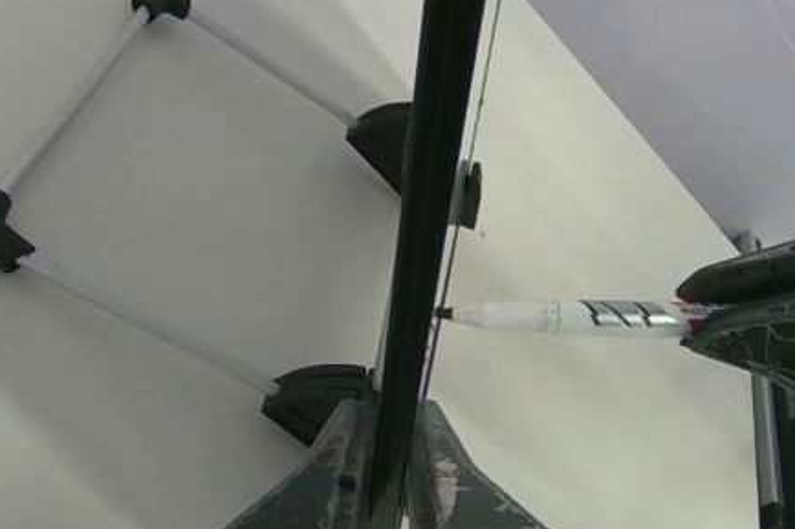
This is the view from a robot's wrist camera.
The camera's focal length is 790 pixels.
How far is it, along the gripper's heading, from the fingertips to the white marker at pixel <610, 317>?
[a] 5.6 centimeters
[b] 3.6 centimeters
[a] 5.6 centimeters
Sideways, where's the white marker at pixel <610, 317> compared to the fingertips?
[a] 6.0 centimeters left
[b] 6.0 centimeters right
[b] 6.0 centimeters right
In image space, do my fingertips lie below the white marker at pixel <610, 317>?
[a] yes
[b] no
[a] yes
